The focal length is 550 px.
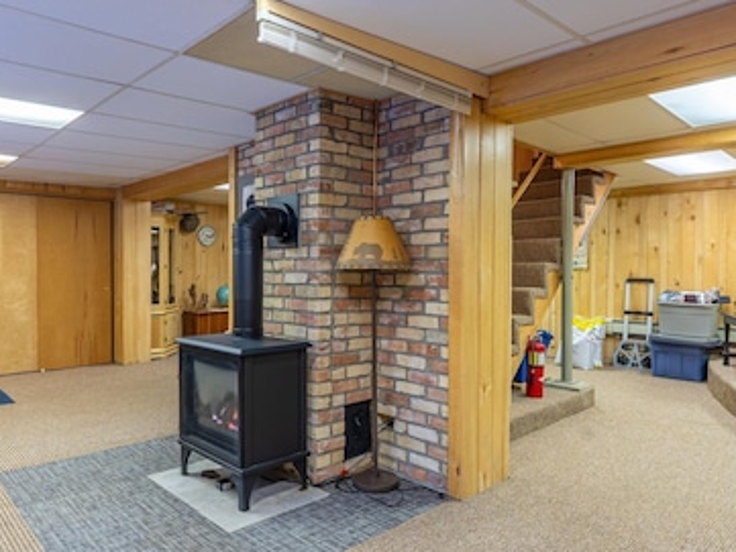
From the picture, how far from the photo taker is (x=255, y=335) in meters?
3.25

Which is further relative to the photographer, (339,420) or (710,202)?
(710,202)

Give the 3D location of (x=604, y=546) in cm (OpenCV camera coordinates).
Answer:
(110, 127, 263)

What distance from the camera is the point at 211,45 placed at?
2.58 m

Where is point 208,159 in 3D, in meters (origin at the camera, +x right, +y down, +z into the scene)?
(-1.59, -1.15, 5.33)

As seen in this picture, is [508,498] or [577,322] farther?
[577,322]

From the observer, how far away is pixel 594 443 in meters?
4.18

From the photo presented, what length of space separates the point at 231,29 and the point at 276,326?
1.79m

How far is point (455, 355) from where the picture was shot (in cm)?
311

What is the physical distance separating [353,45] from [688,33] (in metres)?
1.43

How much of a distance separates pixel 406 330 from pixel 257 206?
3.86ft

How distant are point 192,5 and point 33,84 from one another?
1.52 metres

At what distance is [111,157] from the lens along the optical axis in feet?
16.8

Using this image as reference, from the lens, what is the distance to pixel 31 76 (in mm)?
2933

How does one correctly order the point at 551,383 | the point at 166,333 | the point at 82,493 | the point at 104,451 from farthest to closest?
the point at 166,333, the point at 551,383, the point at 104,451, the point at 82,493

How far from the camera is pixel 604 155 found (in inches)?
201

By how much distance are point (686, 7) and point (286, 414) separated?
8.83 feet

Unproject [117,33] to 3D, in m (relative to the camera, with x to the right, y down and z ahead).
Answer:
(-1.15, -1.10, 2.42)

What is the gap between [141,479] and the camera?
10.8ft

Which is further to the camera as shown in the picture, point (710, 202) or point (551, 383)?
point (710, 202)

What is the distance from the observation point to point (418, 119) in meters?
3.27

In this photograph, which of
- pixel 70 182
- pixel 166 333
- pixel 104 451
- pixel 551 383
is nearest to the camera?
pixel 104 451

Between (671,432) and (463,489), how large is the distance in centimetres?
230
